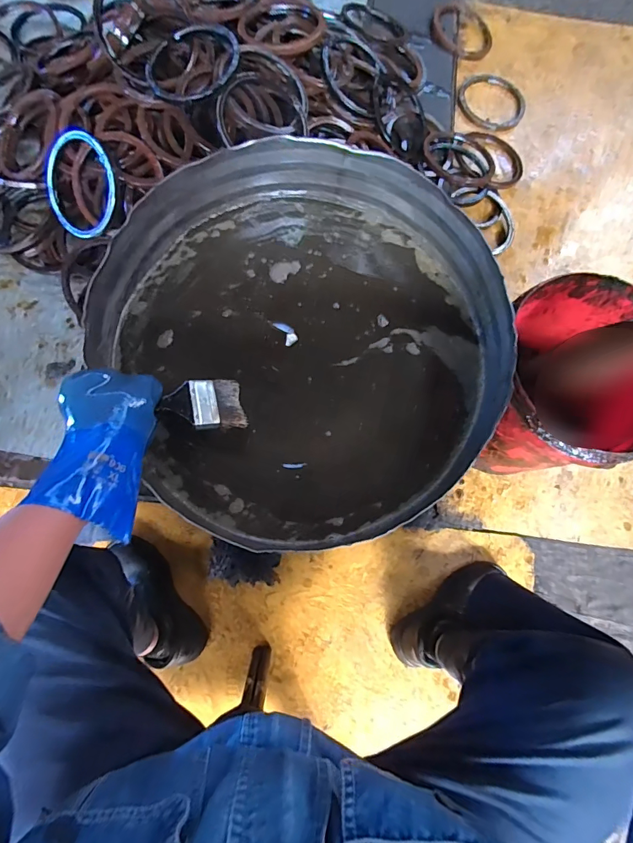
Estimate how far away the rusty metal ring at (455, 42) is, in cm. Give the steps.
Opposite edges: (430, 32), (491, 32)
Physical size ≈ 18.9 cm
Size in pixels = 491 - 430 = 61 px
Focal length ≈ 420 px
Depth = focal length × physical size / size in pixels = 420 × 18.9 / 61 = 130.1 cm
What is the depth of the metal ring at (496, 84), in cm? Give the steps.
Opposite edges: (456, 103), (525, 103)
Physical size ≈ 20.7 cm
Size in pixels = 525 - 456 = 69 px
Depth = focal length × physical size / size in pixels = 420 × 20.7 / 69 = 126.0 cm
